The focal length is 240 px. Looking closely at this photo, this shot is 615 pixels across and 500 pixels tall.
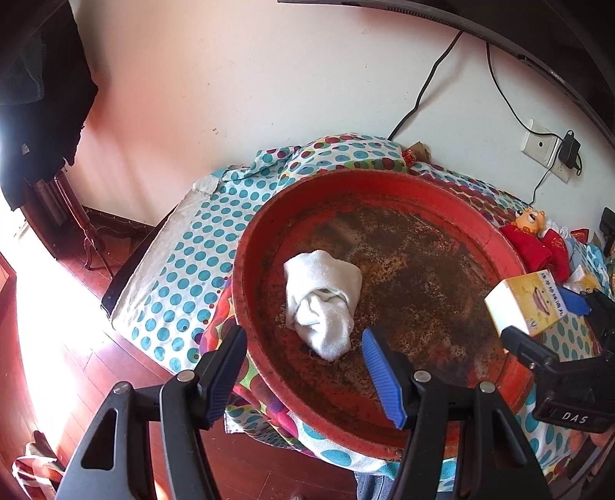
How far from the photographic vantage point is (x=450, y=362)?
0.165 meters

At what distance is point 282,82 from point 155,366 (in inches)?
38.25

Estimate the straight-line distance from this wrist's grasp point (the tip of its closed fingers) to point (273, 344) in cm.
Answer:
5.9

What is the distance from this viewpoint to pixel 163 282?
388 millimetres

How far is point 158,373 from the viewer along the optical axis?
0.687 m

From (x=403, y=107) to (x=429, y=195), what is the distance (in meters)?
0.221

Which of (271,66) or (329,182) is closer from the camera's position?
(329,182)

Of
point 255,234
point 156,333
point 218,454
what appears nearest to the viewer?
point 255,234

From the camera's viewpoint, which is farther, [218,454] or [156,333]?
[218,454]

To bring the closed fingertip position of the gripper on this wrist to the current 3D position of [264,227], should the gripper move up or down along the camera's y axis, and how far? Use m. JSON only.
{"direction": "up", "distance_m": 0.072}

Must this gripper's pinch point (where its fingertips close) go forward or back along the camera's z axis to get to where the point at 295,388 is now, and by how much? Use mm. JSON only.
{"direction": "forward", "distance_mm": 22}

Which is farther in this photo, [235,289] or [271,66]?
[271,66]

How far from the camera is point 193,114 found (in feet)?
1.622

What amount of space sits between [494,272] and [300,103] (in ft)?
1.547

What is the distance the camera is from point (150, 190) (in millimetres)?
801

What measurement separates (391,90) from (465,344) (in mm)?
438

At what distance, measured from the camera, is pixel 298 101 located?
413mm

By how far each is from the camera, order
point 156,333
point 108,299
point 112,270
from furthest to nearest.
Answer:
point 112,270
point 108,299
point 156,333

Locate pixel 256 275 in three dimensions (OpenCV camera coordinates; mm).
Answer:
(-42, 8, 208)

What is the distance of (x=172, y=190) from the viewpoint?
0.759m

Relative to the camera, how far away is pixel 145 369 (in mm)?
689

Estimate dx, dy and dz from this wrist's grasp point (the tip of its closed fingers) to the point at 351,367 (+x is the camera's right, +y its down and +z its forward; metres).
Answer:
(0.037, 0.043, 0.037)

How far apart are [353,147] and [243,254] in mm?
295

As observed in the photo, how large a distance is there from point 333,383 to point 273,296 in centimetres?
9.1

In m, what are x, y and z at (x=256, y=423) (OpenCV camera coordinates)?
(-0.069, 0.230, 0.286)

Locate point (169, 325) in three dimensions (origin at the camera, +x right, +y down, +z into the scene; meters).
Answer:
(-0.219, 0.098, 0.334)

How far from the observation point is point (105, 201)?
1.020 meters
